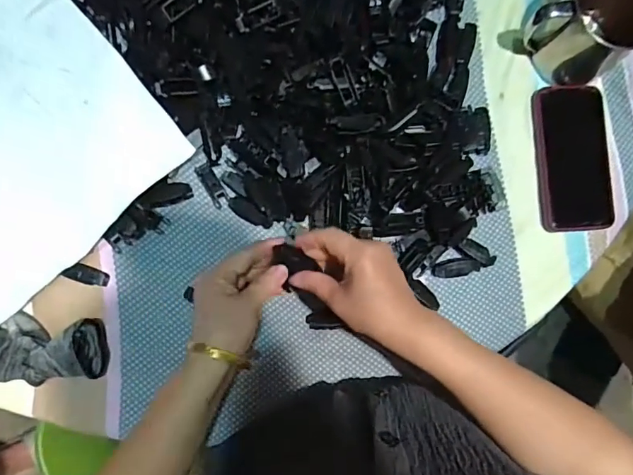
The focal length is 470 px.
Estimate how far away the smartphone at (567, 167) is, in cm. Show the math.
Edge pixels: (566, 87), (578, 231)
Physical span across the line of sight ≈ 15.9 cm
Apparent span = √((578 - 566)² + (231 - 87)²) = 144 px
Distance = focal length · physical span / apparent span = 470 · 15.9 / 144 = 51.9 cm
